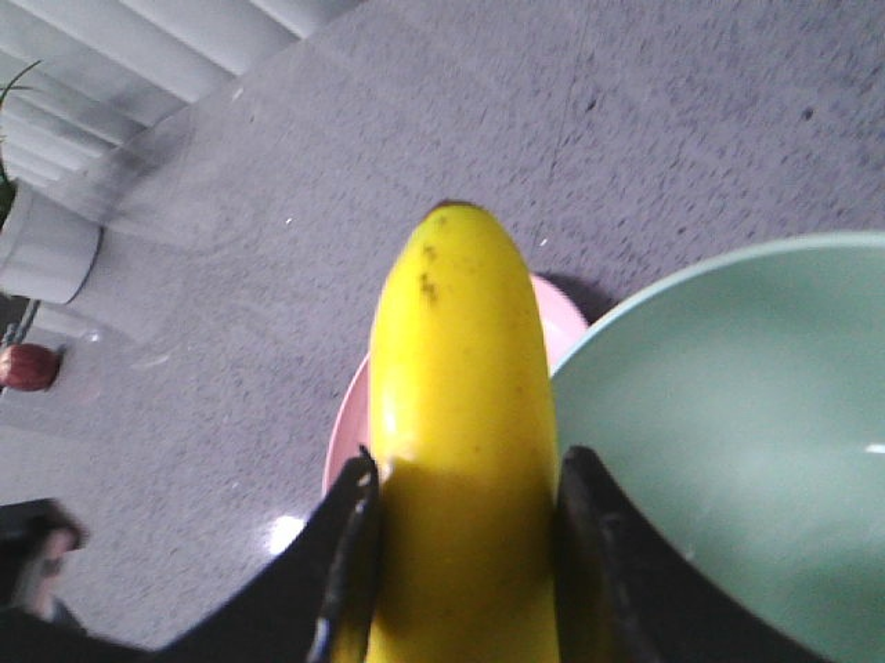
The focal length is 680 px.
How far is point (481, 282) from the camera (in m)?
0.111
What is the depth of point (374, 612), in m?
0.097
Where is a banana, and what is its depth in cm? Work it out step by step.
Location: (462, 420)
Edges: (371, 432), (555, 432)
Span in the image = 555 - 371 = 184 px
Real span ≈ 3.0 cm
Depth = focal length * real span / span in the image = 680 * 3.0 / 184 = 11.1 cm
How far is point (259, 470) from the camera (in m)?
0.522
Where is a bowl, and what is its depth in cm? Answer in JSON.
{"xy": [723, 392], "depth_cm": 23.7}
